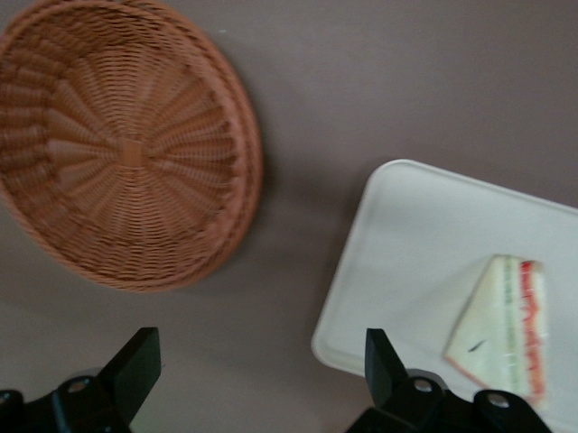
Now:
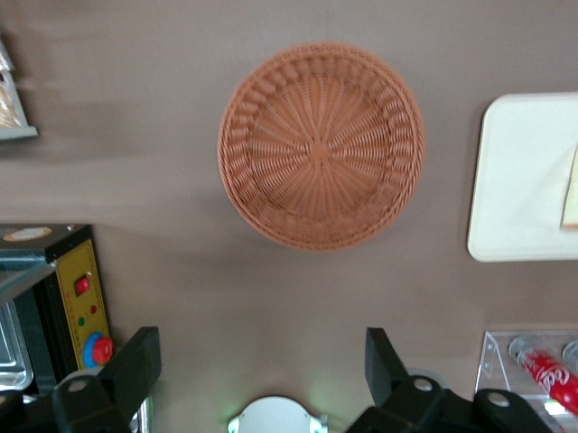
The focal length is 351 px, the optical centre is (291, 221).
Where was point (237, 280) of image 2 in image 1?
[21, 281]
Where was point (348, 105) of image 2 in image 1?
[183, 101]
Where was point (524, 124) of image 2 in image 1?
[426, 206]
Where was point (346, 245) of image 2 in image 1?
[133, 289]
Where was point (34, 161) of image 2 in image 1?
out of view
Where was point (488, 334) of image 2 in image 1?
out of view
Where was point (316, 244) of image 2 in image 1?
[97, 273]
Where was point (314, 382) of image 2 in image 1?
hidden
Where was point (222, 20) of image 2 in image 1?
out of view
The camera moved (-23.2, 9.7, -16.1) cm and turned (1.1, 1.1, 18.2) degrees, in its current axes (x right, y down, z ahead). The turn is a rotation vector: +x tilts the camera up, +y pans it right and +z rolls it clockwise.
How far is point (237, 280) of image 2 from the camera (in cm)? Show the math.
Same point in image 1: (21, 281)
Lens distortion: small
Without the rotation = (21, 281) rotated by (-1.1, -1.1, -18.2) degrees = (43, 373)
Parallax in x = 43 - 237 = -194 px
Pixels from centre = 43 - 291 = -248 px
Depth = (focal length · move right - pixels from centre · move ahead) / parallax = (351 · (-23.2) - (-248) · (-16.1)) / (-194) = (-8143.2 - 3992.8) / (-194) = -12136 / (-194) = 62.6 cm
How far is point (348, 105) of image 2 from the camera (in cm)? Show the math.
Same point in image 1: (183, 101)
Lens distortion: small
Without the rotation = (183, 101) rotated by (-1.1, -1.1, -18.2) degrees = (145, 148)
Parallax in x = 145 - 348 = -203 px
Pixels from centre = 145 - 291 = -146 px
Depth = (focal length · move right - pixels from centre · move ahead) / parallax = (351 · (-23.2) - (-146) · (-16.1)) / (-203) = (-8143.2 - 2350.6) / (-203) = -10493.8 / (-203) = 51.7 cm
